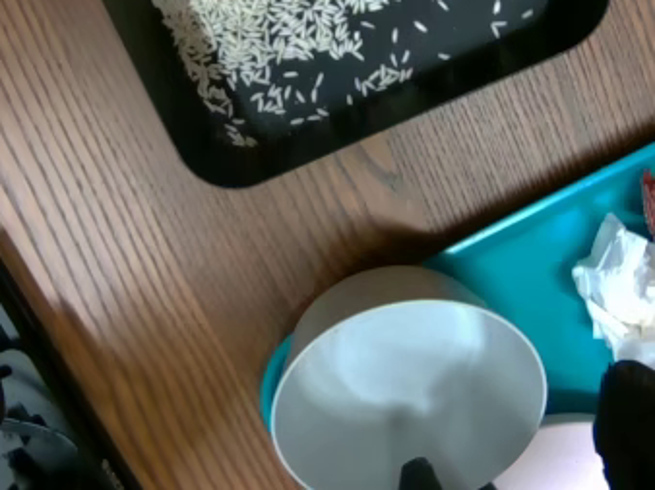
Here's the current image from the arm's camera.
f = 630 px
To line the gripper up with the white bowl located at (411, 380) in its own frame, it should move 6 cm to the right and 17 cm down.
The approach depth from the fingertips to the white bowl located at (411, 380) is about 17 cm.
